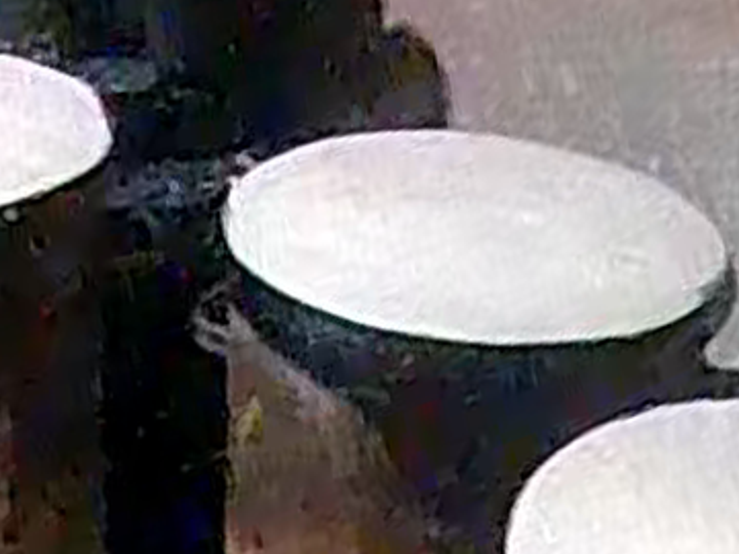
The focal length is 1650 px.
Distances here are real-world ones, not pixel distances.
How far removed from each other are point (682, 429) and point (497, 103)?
0.91 metres

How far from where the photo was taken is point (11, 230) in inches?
48.72

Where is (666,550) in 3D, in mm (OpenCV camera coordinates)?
(158, 146, 869)

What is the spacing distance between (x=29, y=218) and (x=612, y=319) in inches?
17.47

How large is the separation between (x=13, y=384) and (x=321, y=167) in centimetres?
29.5

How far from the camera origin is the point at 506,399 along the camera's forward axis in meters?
1.13

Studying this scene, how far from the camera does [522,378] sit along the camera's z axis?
113.0cm

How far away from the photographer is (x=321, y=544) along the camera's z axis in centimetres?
120.4

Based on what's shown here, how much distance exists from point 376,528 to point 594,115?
77.2 cm

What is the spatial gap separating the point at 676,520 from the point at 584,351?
24.8cm

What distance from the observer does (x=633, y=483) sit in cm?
92.8

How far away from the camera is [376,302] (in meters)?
1.14

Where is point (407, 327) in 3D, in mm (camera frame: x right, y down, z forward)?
(26, 33, 1099)

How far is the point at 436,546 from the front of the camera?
117.7 cm

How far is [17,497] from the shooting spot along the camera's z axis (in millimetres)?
1352

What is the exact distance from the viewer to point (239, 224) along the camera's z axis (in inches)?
46.14

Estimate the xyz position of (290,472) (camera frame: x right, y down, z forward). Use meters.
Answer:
(-0.056, 0.140, 1.186)
